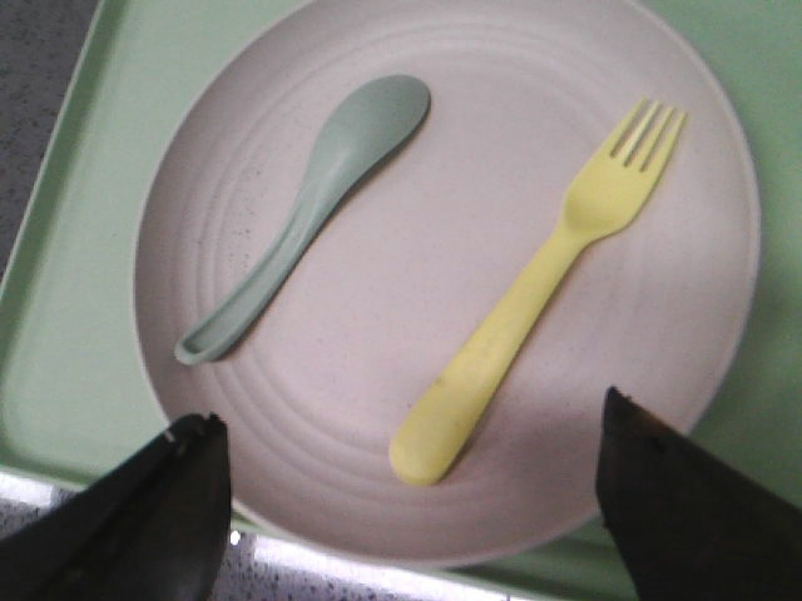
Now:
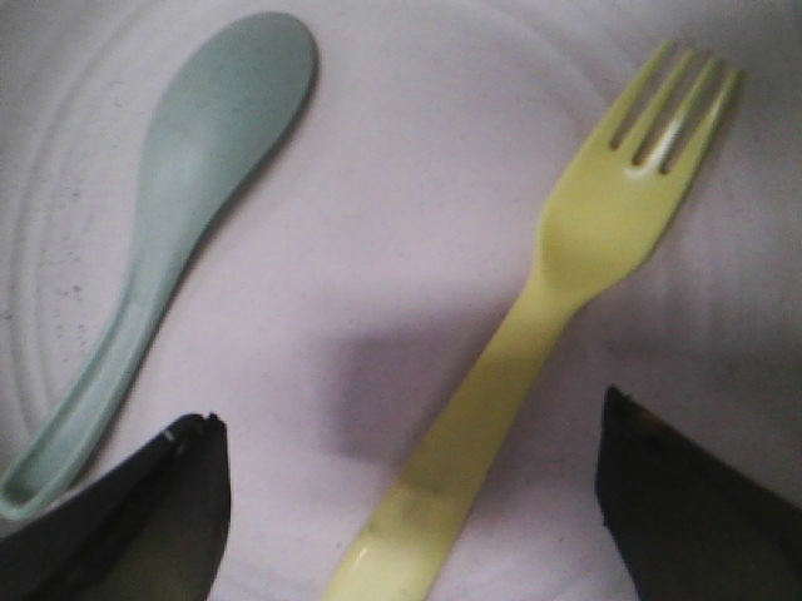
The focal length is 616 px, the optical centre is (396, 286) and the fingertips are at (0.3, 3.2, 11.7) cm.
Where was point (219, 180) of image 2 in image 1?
[361, 163]
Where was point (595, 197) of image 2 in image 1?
[599, 181]
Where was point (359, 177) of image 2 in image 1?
[449, 169]
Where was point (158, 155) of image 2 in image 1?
[324, 147]
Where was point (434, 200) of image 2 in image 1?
[497, 185]
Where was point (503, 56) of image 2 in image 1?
[547, 106]
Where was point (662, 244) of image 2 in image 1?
[641, 214]
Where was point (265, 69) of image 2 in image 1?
[399, 101]
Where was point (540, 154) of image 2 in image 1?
[567, 161]
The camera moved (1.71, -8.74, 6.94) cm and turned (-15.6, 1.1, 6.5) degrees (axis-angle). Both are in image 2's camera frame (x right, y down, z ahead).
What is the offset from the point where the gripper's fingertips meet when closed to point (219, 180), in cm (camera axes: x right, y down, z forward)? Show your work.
In image 1: (361, 163)
Lens distortion: small
Corrected for the turn = (361, 163) rotated by (15.6, -1.1, -6.5) degrees = (320, -20)
Parallax in y = -20 - 180 = -200 px
Pixels from centre = -20 - 286 = -306 px
Depth = (focal length * move down - pixels from centre * move ahead) / parallax = (616 * (-8.74) - (-306) * 6.94) / (-200) = (-5383.84 - (-2123.64)) / (-200) = -3260.2 / (-200) = 16.3 cm
Right of the camera = (x - centre x) * depth / focal length = (219 - 396) * 16.3 / 616 = -4.7 cm
Down from the camera = (y - centre y) * depth / focal length = (180 - 286) * 16.3 / 616 = -2.8 cm
Offset = (right, down, depth) - fingertips = (-4.7, -2.8, 16.3) - (0.3, 3.2, 11.7) = (-5.0, -6.0, 4.6) cm
Would closing now pinch that exact spot? no
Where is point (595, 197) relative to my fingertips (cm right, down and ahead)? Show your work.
In image 1: (599, 181)
Lens distortion: small
Corrected for the turn = (599, 181) rotated by (15.6, -1.1, -6.5) degrees = (580, -28)
Parallax in y = -28 - 197 = -225 px
Pixels from centre = -28 - 286 = -314 px
Depth = (focal length * move down - pixels from centre * move ahead) / parallax = (616 * (-8.74) - (-314) * 6.94) / (-225) = (-5383.84 - (-2179.16)) / (-225) = -3204.68 / (-225) = 14.2 cm
Right of the camera = (x - centre x) * depth / focal length = (595 - 396) * 14.2 / 616 = 4.6 cm
Down from the camera = (y - centre y) * depth / focal length = (197 - 286) * 14.2 / 616 = -2.1 cm
Offset = (right, down, depth) - fingertips = (4.6, -2.1, 14.2) - (0.3, 3.2, 11.7) = (4.3, -5.3, 2.5) cm
Would closing now pinch that exact spot? no
